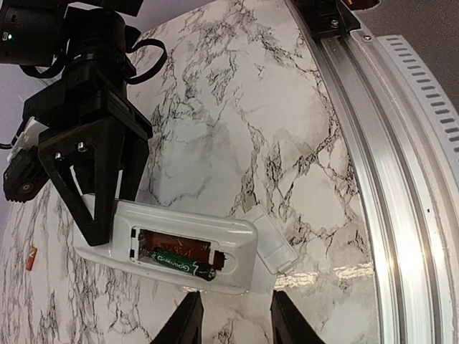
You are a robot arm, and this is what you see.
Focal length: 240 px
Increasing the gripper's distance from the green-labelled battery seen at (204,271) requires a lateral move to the right.
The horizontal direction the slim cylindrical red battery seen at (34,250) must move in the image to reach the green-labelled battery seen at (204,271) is right.
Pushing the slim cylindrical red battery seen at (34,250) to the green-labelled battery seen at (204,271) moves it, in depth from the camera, closer
